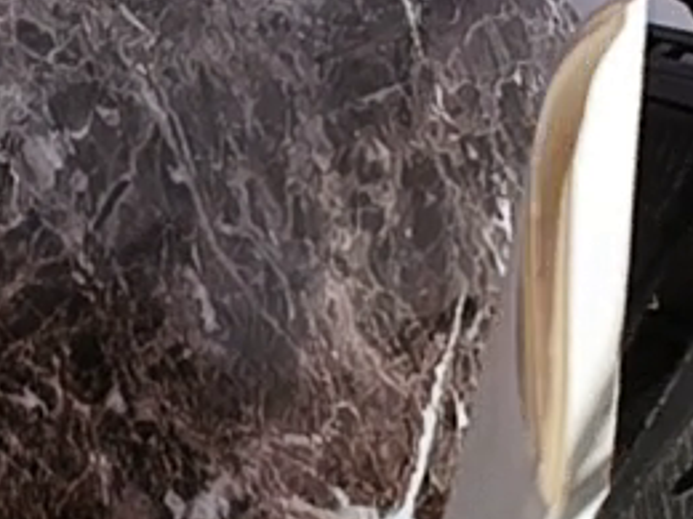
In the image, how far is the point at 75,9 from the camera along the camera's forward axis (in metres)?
0.203

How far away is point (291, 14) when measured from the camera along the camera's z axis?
0.278 metres

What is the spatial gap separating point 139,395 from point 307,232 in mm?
81

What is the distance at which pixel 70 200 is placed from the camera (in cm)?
18.6

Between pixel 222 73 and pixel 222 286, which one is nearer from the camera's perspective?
pixel 222 286

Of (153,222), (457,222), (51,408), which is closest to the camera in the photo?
(51,408)

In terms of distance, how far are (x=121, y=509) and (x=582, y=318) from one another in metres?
0.109

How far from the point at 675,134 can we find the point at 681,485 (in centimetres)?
6.7

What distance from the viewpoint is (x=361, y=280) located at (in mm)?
264

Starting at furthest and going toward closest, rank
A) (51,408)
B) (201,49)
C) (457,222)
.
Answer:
(457,222), (201,49), (51,408)

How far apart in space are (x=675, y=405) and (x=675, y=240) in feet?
0.112

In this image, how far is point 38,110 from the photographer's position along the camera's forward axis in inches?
7.30

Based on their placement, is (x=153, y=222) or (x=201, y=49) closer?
(x=153, y=222)

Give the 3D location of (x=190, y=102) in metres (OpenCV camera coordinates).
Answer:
(-0.040, -0.039, 0.226)

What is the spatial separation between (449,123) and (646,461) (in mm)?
225

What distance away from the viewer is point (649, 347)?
0.496 feet

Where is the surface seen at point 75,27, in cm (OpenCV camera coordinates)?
(-6.3, -5.2, 20.1)

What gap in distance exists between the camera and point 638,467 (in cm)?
13.7

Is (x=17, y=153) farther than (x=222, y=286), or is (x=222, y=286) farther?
(x=222, y=286)

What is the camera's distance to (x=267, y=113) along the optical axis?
0.826 feet

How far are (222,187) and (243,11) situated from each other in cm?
6.2

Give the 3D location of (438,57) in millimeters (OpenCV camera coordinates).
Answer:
(37, -81, 359)

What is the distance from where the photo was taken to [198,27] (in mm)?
238
